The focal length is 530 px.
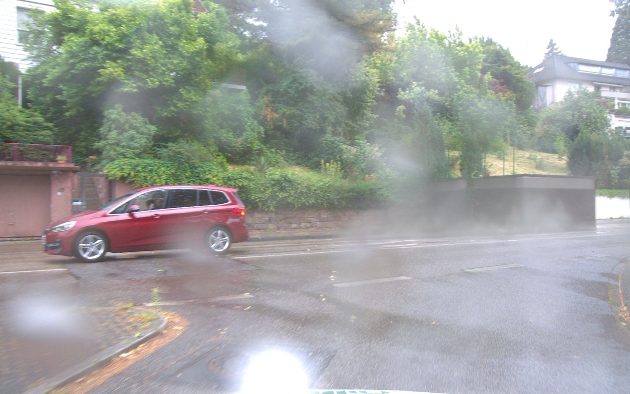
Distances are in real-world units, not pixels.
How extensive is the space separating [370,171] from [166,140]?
9.36m

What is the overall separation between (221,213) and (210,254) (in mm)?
986

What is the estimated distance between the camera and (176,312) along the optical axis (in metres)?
6.34

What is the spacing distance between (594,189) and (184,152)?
2599cm

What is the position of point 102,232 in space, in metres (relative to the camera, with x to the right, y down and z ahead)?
(-4.59, 0.77, 11.16)

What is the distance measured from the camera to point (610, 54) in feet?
22.9

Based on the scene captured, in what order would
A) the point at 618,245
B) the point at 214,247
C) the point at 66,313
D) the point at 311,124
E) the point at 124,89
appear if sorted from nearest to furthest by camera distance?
the point at 66,313
the point at 214,247
the point at 618,245
the point at 124,89
the point at 311,124

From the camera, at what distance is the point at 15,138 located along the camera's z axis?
62.4 feet

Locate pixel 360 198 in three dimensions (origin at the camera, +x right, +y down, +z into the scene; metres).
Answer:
(1.82, 0.20, 23.77)

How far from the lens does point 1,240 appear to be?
56.0 feet

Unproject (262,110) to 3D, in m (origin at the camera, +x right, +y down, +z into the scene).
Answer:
(-2.87, -3.94, 26.14)

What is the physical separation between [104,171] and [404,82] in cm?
3103

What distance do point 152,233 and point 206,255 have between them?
4.50ft

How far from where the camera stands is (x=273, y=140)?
1053 inches

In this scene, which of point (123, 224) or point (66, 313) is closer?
point (66, 313)

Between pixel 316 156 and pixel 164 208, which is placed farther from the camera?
pixel 316 156

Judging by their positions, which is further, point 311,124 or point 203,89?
point 311,124

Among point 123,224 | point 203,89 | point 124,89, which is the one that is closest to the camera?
point 123,224

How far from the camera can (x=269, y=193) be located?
21362 mm

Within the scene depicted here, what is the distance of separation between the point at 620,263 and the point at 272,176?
44.2 feet

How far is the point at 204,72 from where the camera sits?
21420 millimetres

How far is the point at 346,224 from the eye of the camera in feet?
77.6

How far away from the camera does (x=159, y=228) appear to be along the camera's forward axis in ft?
38.4
